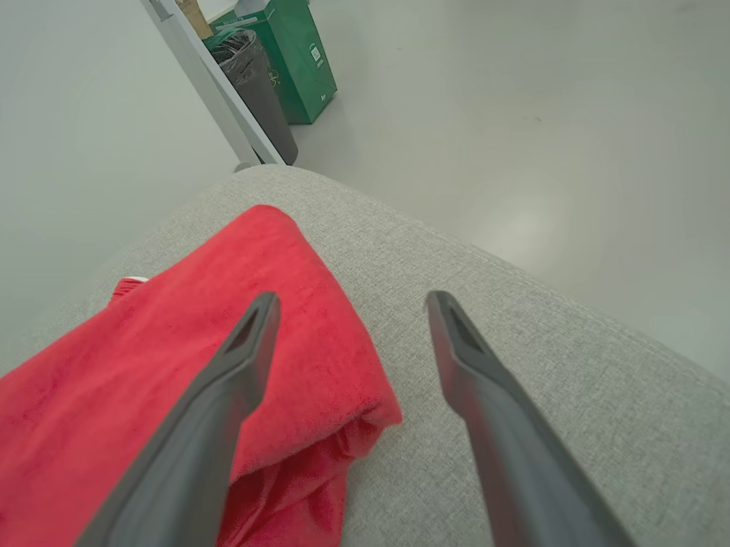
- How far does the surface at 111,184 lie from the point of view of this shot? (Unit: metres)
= 0.514
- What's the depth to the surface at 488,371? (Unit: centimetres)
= 7.8
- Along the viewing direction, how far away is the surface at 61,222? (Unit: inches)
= 19.4
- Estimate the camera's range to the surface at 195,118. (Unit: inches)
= 21.4
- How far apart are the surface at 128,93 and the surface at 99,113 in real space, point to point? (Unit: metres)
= 0.046
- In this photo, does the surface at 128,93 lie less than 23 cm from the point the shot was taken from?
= No.
